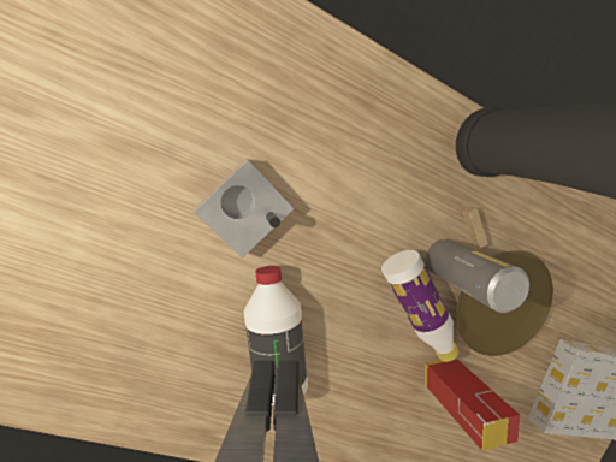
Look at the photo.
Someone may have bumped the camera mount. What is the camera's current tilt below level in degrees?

Approximately 71 degrees

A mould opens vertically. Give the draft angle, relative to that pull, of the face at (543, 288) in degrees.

Approximately 64 degrees

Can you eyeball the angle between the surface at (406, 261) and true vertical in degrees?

Approximately 1 degree

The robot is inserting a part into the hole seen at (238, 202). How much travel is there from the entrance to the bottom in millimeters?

Approximately 29 mm

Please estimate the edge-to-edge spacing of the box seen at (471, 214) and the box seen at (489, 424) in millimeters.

Approximately 174 mm

